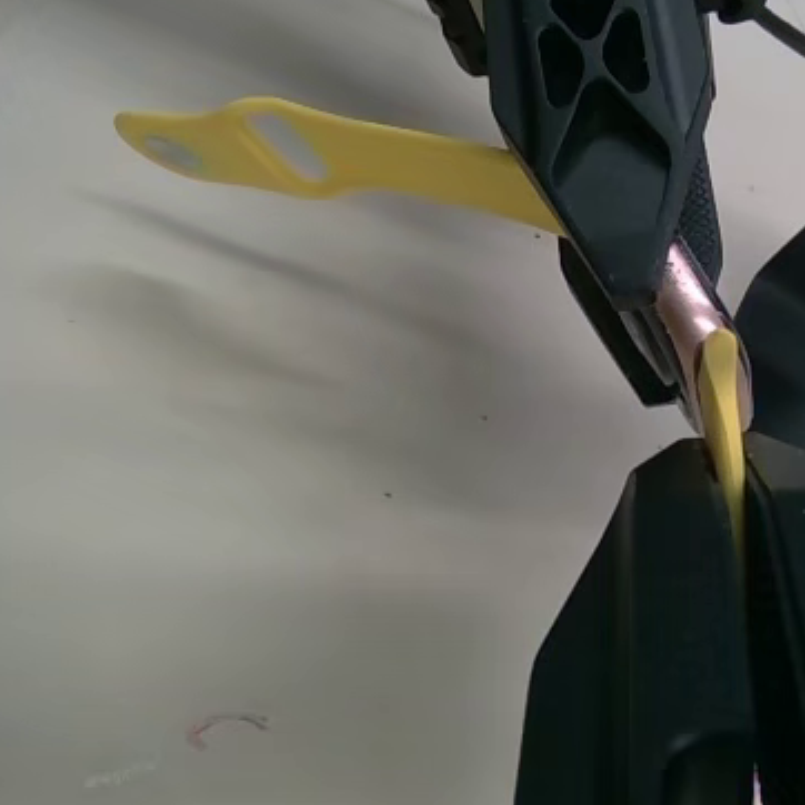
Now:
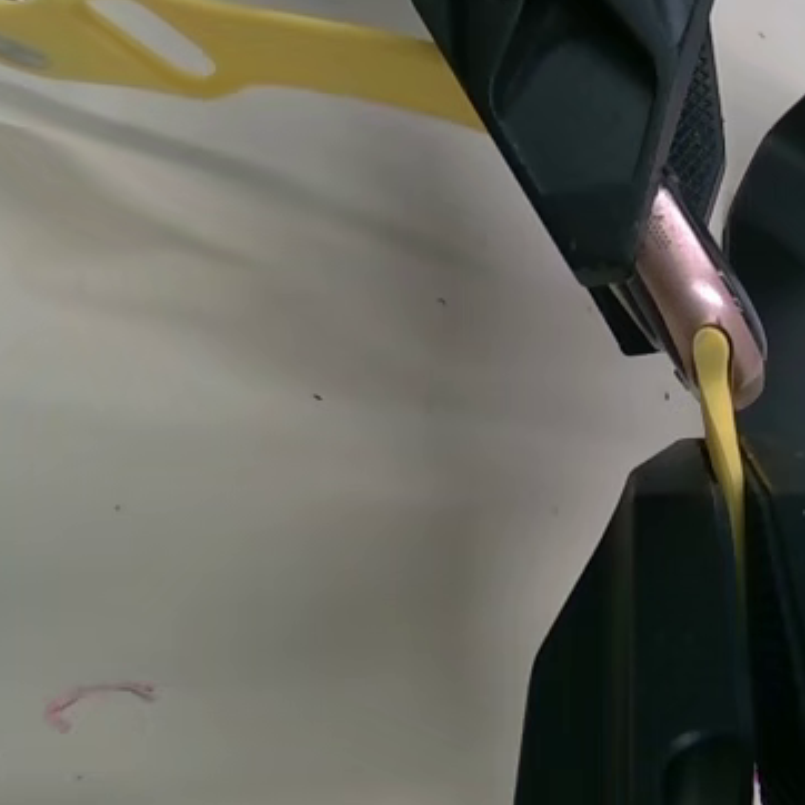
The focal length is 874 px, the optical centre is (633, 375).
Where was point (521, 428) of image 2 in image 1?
[550, 522]
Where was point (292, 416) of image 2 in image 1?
[368, 509]
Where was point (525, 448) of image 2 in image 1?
[554, 539]
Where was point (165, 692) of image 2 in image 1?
[274, 724]
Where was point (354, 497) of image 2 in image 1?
[417, 575]
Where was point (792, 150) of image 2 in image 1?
[779, 288]
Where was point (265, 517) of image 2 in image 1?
[348, 588]
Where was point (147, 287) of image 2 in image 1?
[257, 406]
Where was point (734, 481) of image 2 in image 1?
on the gripper
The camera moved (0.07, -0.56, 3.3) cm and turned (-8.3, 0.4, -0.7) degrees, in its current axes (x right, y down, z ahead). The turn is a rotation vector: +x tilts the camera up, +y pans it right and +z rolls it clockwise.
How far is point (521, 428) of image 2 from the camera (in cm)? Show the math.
In image 1: (550, 522)
Lens distortion: small
Corrected for the turn = (550, 522) rotated by (8.3, -0.4, 0.7) degrees = (544, 393)
Parallax in y = 393 - 428 = -35 px
Pixels from centre = 393 - 375 = 18 px
Depth = (focal length × move down - pixels from centre × move ahead) / parallax = (874 × (-0.56) - 18 × 3.3) / (-35) = (-489.44 - 59.4) / (-35) = -548.84 / (-35) = 15.7 cm
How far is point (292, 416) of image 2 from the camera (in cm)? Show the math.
In image 1: (368, 509)
Lens distortion: small
Corrected for the turn = (368, 509) rotated by (8.3, -0.4, 0.7) degrees = (364, 378)
Parallax in x = 364 - 292 = 72 px
Pixels from centre = 364 - 633 = -269 px
Depth = (focal length × move right - pixels from centre × move ahead) / parallax = (874 × 0.07 - (-269) × 3.3) / 72 = (61.18 - (-887.7)) / 72 = 948.88 / 72 = 13.2 cm
